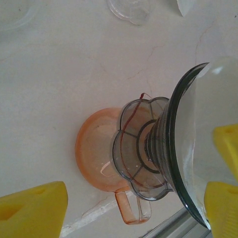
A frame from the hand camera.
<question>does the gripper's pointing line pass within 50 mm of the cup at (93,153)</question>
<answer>No.</answer>
